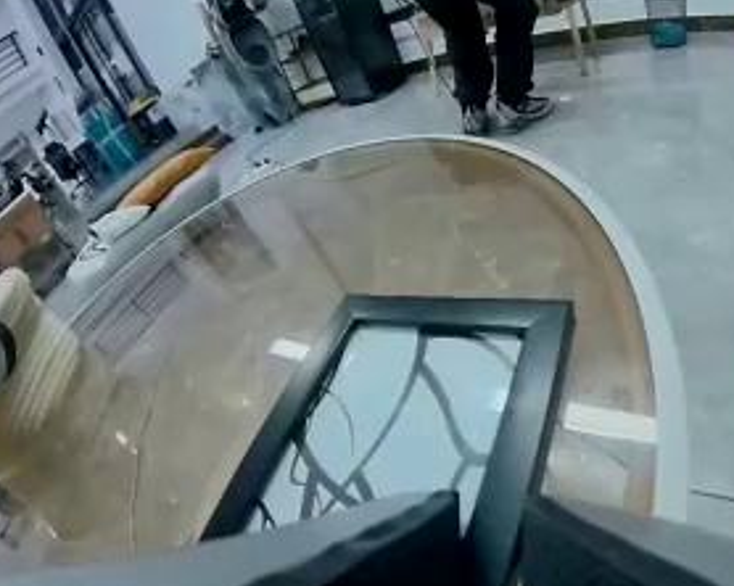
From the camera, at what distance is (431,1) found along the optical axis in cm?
118.6

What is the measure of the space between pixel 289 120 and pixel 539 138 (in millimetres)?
2717

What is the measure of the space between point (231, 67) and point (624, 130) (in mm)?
3419

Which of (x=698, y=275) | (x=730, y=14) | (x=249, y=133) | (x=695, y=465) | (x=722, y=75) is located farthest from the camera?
(x=249, y=133)

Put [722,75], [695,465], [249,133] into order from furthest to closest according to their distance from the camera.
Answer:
1. [249,133]
2. [722,75]
3. [695,465]

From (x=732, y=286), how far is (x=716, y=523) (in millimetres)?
440

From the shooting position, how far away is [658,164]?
2.866 ft

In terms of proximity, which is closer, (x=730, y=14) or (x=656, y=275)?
(x=656, y=275)

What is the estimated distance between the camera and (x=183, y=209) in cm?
189.9

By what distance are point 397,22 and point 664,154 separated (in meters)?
2.76

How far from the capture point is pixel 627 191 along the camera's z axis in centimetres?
85.6

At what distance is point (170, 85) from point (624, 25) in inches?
207.78

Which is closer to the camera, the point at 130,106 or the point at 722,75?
the point at 722,75

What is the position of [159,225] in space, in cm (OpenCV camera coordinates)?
(-95.2, -29.8, 182.2)

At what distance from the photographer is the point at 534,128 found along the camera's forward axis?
53.49 inches

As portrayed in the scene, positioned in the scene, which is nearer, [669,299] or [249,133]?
[669,299]

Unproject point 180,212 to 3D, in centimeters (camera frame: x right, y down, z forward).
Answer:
(-88.3, -36.9, 188.9)

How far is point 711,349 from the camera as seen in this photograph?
48.7 centimetres

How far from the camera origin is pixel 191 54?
4.31m

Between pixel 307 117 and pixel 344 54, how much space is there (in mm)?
785

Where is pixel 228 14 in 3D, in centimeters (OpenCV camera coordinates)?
(-120.8, -216.0, 288.4)

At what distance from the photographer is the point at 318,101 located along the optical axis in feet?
11.28

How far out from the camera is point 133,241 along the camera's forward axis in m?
1.78
